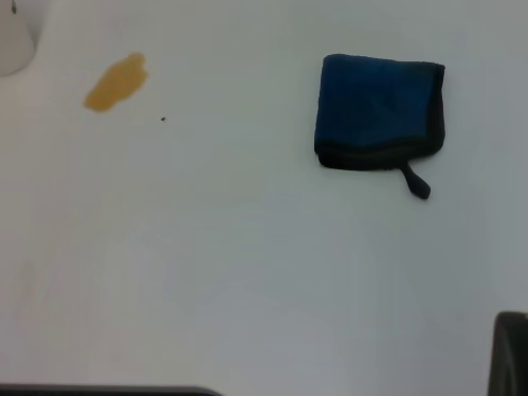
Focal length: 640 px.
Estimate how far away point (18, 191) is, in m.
0.57
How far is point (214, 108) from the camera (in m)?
0.61
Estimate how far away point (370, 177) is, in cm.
56.4
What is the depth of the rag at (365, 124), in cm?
57.6
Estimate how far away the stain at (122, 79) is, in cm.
62.3
